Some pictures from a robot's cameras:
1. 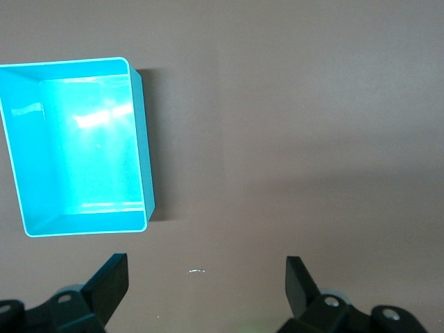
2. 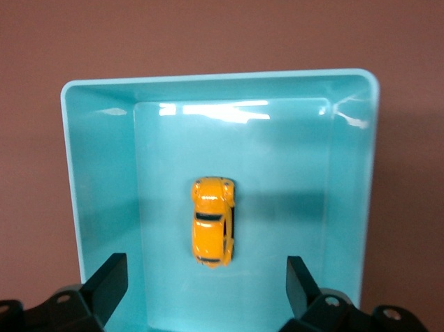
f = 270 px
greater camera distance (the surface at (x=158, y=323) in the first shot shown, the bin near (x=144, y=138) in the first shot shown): the surface at (x=158, y=323) in the first shot shown
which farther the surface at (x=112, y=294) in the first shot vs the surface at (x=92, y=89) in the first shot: the surface at (x=92, y=89) in the first shot
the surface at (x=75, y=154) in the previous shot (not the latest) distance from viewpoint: 59 cm
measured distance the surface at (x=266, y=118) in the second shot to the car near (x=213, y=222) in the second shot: 12 cm
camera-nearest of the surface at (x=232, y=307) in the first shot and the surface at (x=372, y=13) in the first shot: the surface at (x=372, y=13) in the first shot
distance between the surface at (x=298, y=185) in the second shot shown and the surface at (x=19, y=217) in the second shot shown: 38 cm
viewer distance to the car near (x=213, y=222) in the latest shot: 28 cm
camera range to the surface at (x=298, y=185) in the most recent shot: 30 cm
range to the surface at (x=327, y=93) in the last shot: 26 cm
